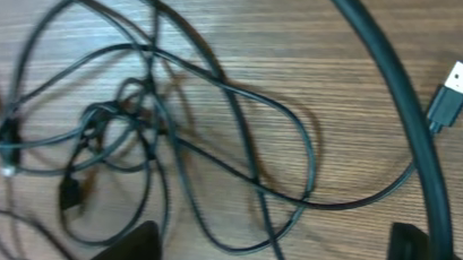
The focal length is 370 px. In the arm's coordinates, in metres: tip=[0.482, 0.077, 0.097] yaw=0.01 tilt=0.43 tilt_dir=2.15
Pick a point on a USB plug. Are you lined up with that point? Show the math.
USB plug: at (451, 94)
Spot straight below the gripper: (328, 159)
Error right in the picture ≈ 0.057 m
Error up in the picture ≈ 0.036 m
Picture right, in the arm's axes = (cos(yaw), sin(yaw)) = (cos(0.01), sin(0.01)) = (1.000, 0.010)
Picture up, in the arm's axes = (-sin(yaw), cos(yaw)) = (-0.010, 1.000)
Move = error right × picture right + error up × picture up = 0.057 × (1.000, 0.010) + 0.036 × (-0.010, 1.000) = (0.057, 0.037) m
Target = tip + move = (0.482, 0.077) + (0.057, 0.037) = (0.539, 0.114) m
Distance to move = √(0.057² + 0.037²) = 0.068 m
Lined up (within 0.02 m)? 0.068 ≥ 0.02, so no
